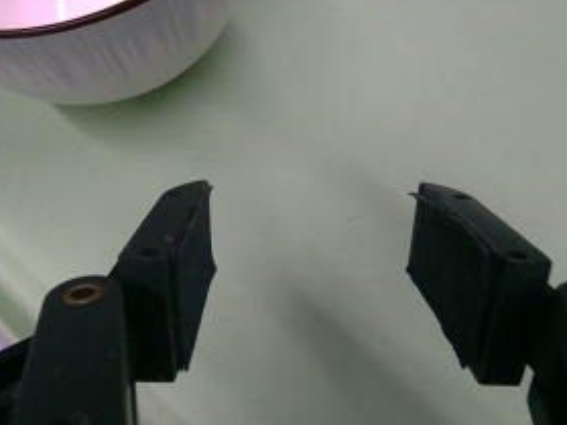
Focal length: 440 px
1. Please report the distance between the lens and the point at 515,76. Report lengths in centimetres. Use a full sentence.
The distance between the lens and the point at 515,76 is 17.7 centimetres.
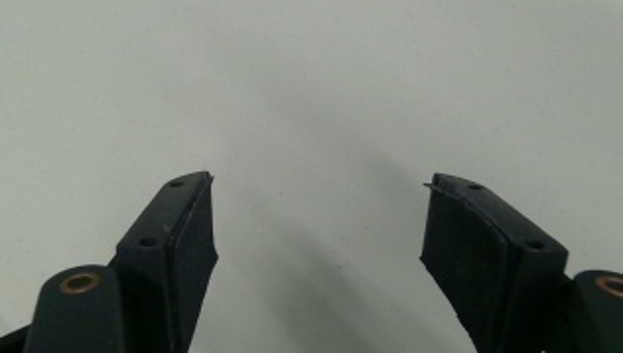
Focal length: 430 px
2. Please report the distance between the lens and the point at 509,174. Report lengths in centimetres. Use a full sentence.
The distance between the lens and the point at 509,174 is 15.7 centimetres.
